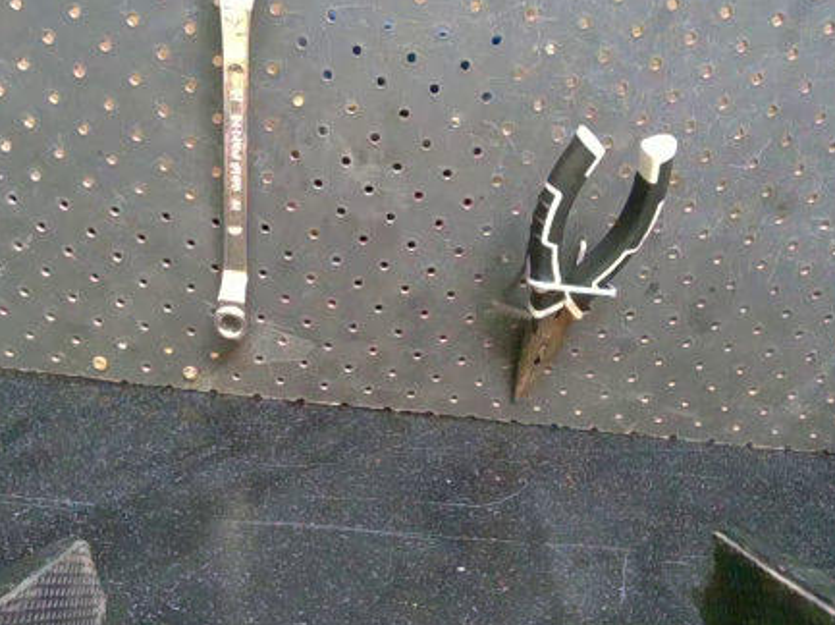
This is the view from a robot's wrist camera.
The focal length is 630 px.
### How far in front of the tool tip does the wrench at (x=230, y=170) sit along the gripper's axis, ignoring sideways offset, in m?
0.240 meters.

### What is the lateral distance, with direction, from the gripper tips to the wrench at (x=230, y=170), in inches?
3.6 inches left.

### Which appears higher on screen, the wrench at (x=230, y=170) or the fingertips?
The wrench at (x=230, y=170).

